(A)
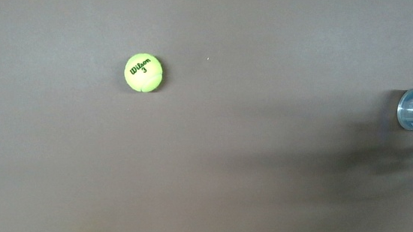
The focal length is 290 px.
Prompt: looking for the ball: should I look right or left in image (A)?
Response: Left

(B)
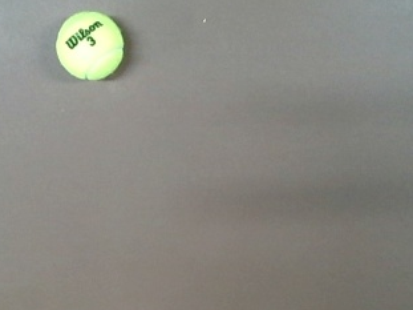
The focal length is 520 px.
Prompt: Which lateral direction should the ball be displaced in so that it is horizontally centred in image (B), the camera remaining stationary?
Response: Right

